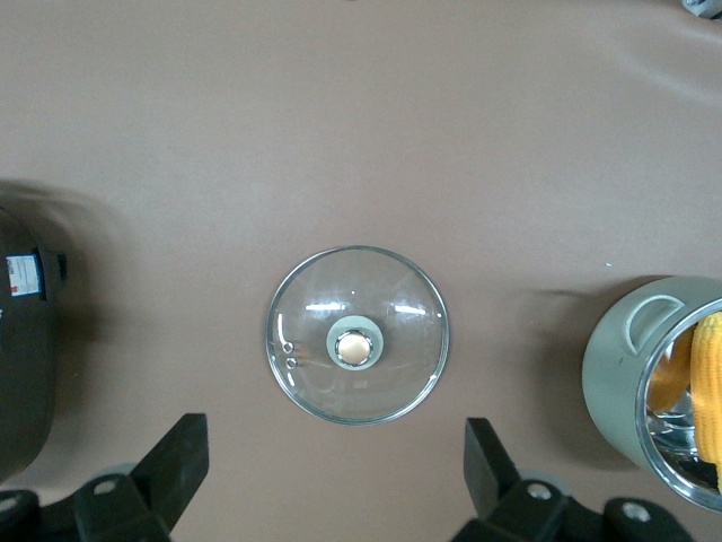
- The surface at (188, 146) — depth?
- Approximately 22.5 inches
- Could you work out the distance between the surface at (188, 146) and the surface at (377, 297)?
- Approximately 12.5 inches
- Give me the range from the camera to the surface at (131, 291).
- Approximately 23.1 inches
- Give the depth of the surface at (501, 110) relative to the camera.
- Approximately 22.1 inches
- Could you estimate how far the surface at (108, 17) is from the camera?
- Approximately 22.1 inches
